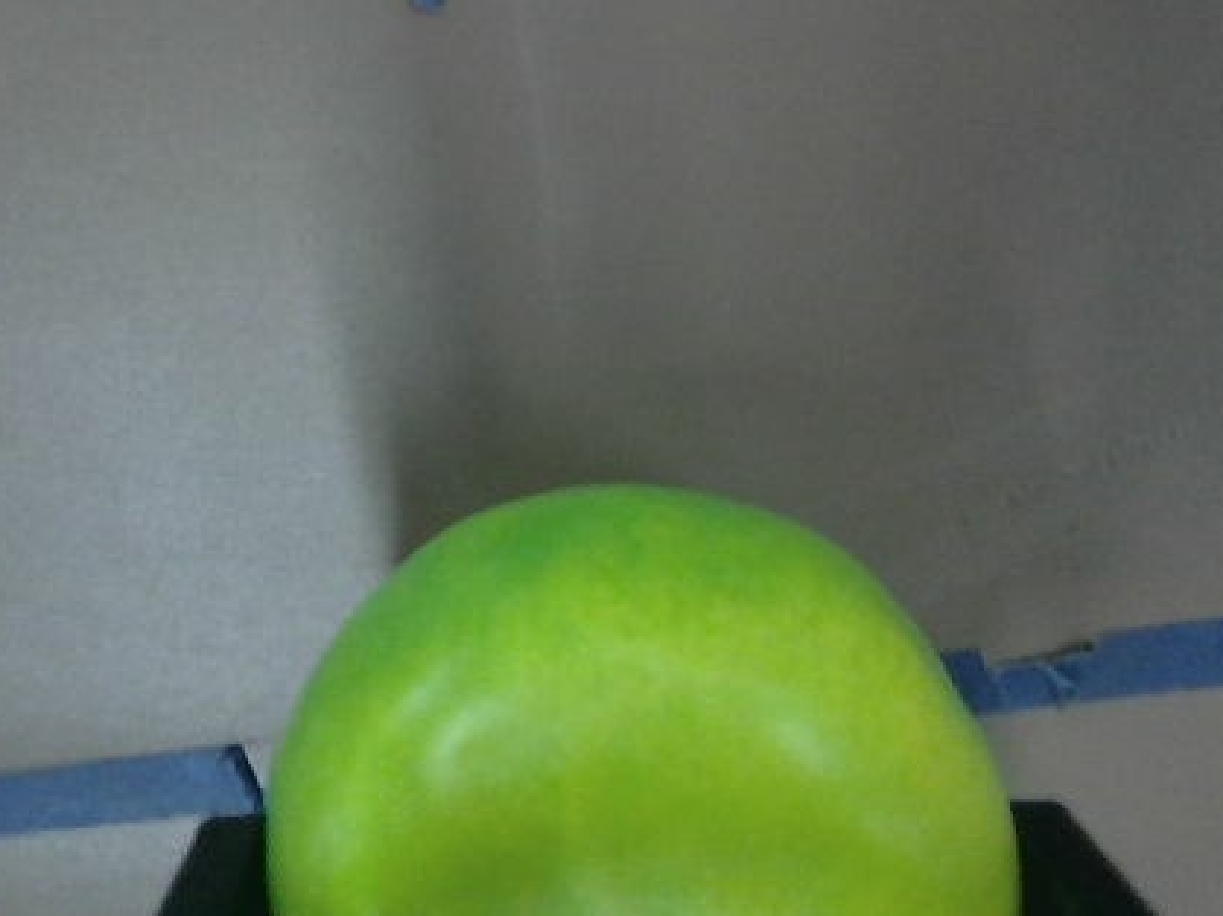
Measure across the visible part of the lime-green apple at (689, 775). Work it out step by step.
Real size ≈ 7.6 cm
Edges: (272, 775), (999, 775)
Size in the image = 999 - 272 = 727 px
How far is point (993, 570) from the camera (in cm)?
18.0
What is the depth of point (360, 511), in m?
0.181
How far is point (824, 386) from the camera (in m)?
0.176
